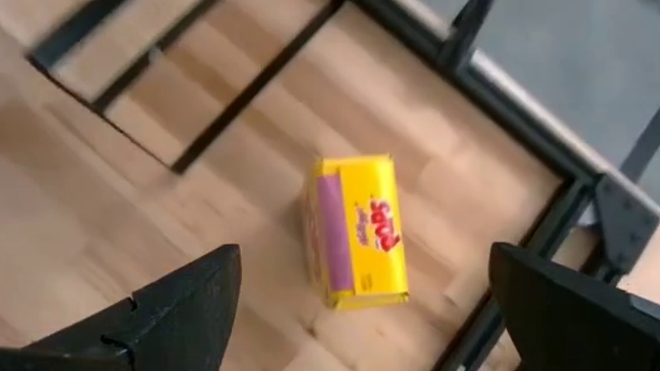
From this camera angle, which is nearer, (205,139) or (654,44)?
(205,139)

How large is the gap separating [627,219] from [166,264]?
14.40 inches

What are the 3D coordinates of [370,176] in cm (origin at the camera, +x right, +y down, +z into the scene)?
(2.0, -0.4, 20.2)

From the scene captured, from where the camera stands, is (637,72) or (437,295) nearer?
(437,295)

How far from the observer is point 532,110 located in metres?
0.343

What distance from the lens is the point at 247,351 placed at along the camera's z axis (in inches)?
11.76

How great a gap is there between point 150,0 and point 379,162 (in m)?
0.127

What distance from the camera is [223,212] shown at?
1.028 feet

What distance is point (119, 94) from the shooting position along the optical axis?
178mm

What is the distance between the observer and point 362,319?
12.34 inches

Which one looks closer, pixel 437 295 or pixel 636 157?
pixel 437 295

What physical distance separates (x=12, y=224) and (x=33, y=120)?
0.078 metres

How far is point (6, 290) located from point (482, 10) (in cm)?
40.4

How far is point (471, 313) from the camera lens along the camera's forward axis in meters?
0.325

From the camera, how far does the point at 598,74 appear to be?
4.492 feet

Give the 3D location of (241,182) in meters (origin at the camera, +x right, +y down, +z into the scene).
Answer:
(-0.068, -0.002, 0.318)

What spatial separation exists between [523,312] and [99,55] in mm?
182

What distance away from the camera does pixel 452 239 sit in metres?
0.332

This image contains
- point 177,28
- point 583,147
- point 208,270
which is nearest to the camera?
point 208,270

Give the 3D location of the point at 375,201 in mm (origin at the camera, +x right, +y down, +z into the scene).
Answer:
(22, 8, 199)

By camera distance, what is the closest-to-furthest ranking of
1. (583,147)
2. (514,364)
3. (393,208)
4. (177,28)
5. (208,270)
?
(208,270), (177,28), (393,208), (514,364), (583,147)

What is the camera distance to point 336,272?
0.193 metres

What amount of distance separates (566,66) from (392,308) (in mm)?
1372
